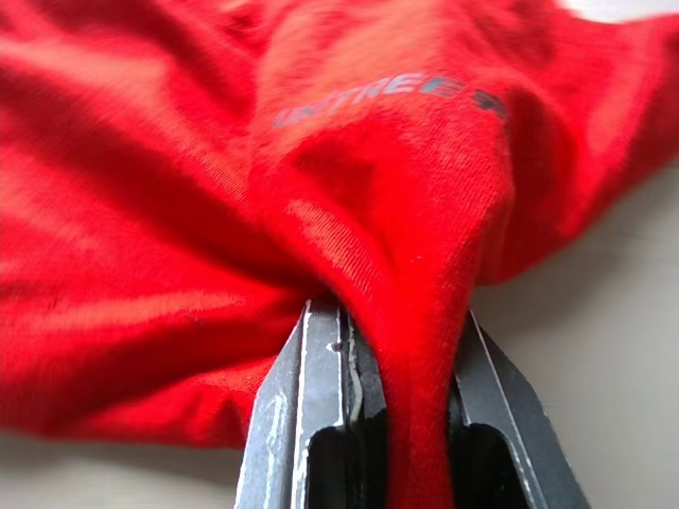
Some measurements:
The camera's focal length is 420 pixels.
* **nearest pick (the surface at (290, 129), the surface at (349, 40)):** the surface at (290, 129)
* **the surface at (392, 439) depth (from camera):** 2.4 inches
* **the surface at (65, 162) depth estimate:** 4.2 inches
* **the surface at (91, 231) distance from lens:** 4.0 inches
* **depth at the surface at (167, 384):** 3.6 inches
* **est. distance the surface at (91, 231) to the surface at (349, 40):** 3.3 inches
